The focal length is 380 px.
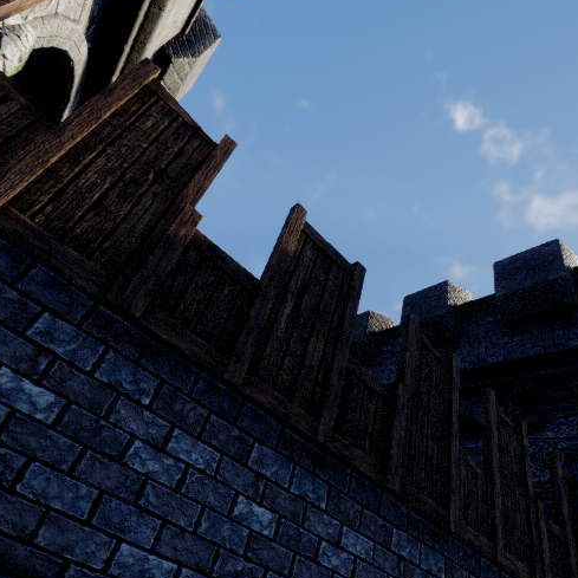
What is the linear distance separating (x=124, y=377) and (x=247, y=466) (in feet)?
3.98

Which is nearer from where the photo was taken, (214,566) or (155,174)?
(214,566)

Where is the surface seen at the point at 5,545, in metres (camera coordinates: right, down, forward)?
(-1.51, 1.36, 1.80)

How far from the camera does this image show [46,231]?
2.32 metres

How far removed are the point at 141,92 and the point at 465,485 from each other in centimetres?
532

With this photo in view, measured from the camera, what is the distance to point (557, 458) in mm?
6445

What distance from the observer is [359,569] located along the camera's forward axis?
10.9ft

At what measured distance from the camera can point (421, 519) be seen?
4105 millimetres

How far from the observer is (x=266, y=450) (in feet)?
10.2

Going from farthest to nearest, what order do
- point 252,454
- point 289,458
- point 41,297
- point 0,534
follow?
1. point 289,458
2. point 252,454
3. point 41,297
4. point 0,534

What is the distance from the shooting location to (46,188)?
242cm

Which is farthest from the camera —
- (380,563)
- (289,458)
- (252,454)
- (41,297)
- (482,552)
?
(482,552)

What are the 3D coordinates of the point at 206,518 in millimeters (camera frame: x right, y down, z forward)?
(-594, 1639, 2560)

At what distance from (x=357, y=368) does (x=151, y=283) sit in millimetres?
2262

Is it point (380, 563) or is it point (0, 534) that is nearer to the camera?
point (0, 534)

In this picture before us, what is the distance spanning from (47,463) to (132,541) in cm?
73

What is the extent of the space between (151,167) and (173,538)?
2778 millimetres

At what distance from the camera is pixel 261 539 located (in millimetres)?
2786

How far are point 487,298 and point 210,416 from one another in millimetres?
9100

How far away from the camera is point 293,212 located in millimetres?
4085

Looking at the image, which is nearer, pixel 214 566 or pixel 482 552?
pixel 214 566

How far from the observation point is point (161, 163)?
3161mm

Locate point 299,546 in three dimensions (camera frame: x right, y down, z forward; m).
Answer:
(0.08, 2.11, 2.98)
